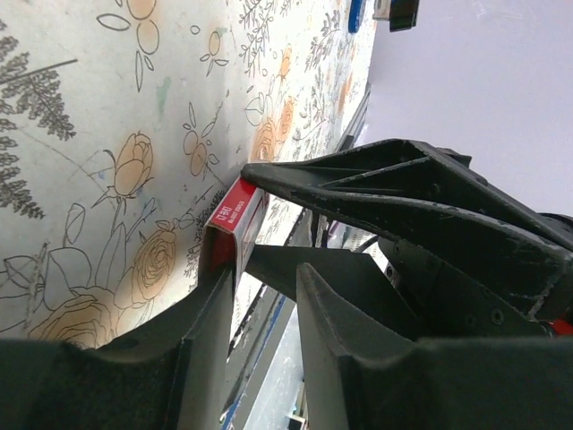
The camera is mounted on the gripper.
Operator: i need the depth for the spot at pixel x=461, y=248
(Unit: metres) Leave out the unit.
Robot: 0.126
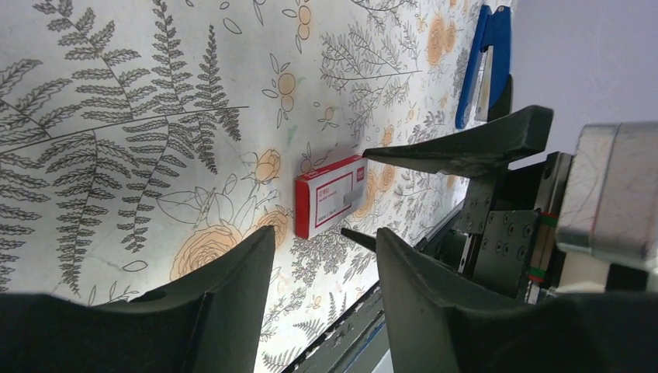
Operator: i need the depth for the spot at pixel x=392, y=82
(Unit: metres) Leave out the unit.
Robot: 0.267
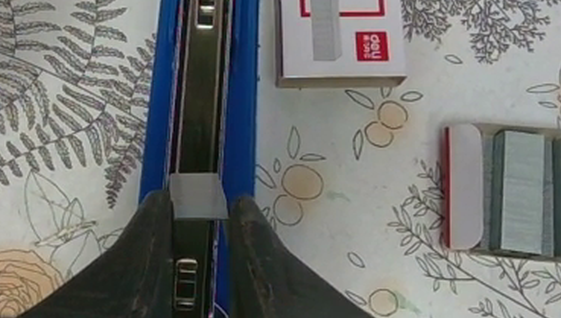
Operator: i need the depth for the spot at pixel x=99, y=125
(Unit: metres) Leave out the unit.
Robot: 0.208
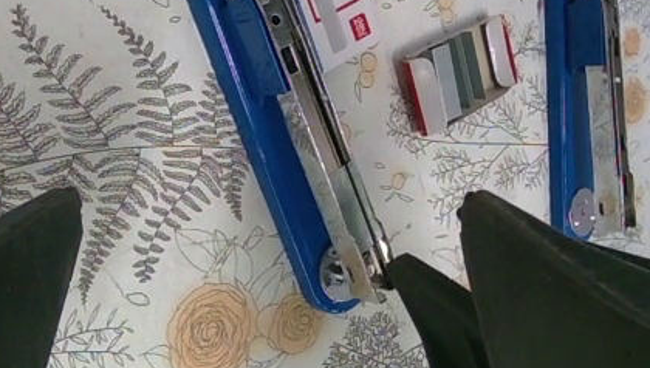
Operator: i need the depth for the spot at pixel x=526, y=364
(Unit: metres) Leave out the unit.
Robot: 0.117
